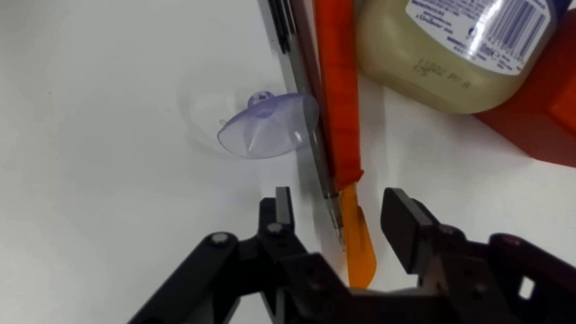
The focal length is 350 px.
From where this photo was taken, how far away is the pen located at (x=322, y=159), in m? Approximately 0.177 m.
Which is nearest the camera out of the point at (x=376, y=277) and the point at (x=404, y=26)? The point at (x=404, y=26).
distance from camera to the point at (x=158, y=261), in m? Approximately 0.182 m.
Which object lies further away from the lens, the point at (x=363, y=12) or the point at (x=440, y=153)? The point at (x=440, y=153).
